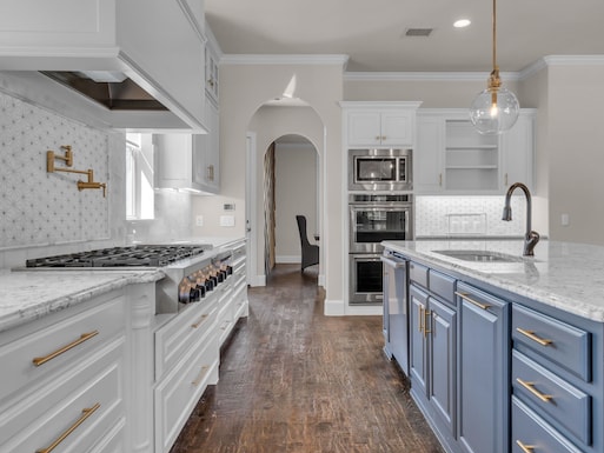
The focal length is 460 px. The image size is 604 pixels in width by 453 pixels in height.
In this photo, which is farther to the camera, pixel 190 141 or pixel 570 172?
pixel 570 172

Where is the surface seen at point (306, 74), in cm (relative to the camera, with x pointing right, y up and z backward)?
(5, 172, -516)

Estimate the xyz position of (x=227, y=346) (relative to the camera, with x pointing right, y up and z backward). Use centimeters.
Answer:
(-63, -101, -386)

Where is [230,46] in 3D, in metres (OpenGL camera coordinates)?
(-0.76, 1.90, -4.83)

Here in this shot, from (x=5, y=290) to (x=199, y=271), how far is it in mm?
1002

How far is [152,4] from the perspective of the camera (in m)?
1.82

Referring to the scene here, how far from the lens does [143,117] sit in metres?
2.51

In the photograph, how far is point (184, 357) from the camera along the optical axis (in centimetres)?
215

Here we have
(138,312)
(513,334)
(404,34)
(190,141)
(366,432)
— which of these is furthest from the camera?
(404,34)

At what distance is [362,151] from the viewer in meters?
5.07

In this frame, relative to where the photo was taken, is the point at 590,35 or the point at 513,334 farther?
the point at 590,35

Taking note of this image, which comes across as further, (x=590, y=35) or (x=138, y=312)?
(x=590, y=35)

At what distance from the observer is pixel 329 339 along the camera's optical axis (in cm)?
410

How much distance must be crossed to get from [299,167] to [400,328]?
7.62 m

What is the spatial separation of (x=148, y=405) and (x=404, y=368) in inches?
65.9

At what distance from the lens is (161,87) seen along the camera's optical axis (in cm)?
191

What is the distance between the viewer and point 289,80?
16.9 feet

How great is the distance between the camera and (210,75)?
178 inches

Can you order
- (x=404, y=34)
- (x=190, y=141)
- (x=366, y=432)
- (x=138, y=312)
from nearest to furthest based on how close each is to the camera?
1. (x=138, y=312)
2. (x=366, y=432)
3. (x=190, y=141)
4. (x=404, y=34)

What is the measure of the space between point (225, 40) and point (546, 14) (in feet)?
10.0

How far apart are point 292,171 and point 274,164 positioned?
1.52ft

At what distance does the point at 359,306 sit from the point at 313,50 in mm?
2867

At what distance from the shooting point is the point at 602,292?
1.13m
